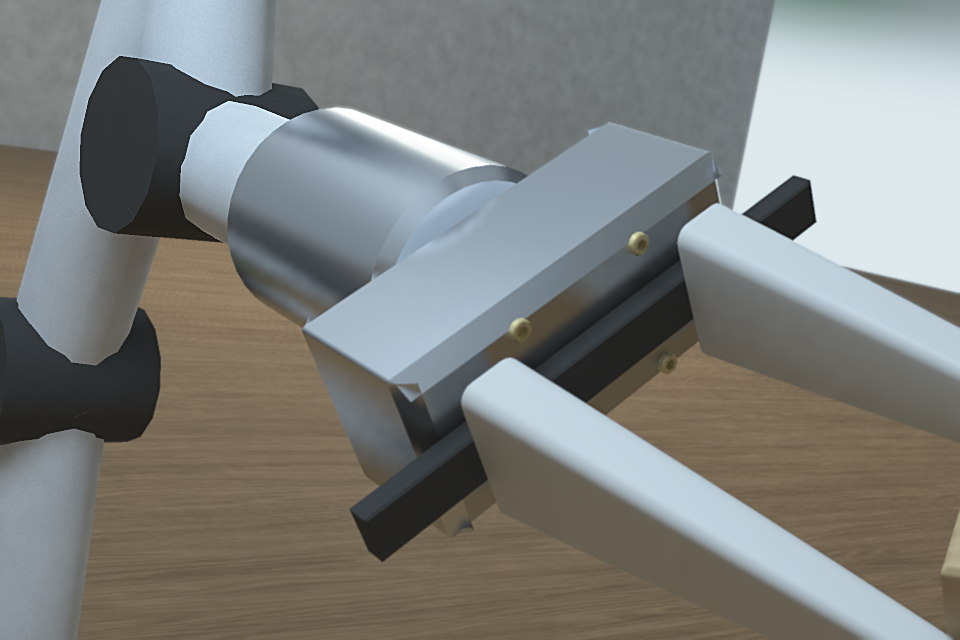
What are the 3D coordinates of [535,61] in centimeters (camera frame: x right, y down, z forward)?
(21.7, -101.2, 514.7)

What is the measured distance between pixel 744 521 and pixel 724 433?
1324 millimetres

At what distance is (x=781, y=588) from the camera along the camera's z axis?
0.20 m

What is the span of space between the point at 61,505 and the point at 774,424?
125.6 cm

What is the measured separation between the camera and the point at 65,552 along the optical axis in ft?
1.60

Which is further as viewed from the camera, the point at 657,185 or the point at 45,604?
the point at 45,604

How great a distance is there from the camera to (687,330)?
0.974 feet

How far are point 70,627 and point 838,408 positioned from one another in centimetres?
148.4

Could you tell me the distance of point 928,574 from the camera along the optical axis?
1078 mm

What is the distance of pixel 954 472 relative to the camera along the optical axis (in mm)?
1521

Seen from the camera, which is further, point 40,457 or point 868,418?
point 868,418

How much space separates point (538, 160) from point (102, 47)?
192.18 inches

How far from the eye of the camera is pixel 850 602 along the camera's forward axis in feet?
0.66

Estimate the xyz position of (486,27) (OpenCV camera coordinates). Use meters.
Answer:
(0.025, -1.107, 4.978)

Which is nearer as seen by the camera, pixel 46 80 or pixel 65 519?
pixel 65 519

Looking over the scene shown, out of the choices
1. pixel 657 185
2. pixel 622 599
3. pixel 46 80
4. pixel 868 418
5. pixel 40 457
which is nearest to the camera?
pixel 657 185

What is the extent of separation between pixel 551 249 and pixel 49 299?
9.69 inches

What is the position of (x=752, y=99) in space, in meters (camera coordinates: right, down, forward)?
(1.223, -0.989, 5.900)

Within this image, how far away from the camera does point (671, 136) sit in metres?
5.66

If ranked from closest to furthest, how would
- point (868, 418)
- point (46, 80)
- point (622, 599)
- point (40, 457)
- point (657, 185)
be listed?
point (657, 185) → point (40, 457) → point (622, 599) → point (868, 418) → point (46, 80)

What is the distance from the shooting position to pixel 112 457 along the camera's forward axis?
100.5 cm

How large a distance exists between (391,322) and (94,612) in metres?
0.51

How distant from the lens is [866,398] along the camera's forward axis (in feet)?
0.84
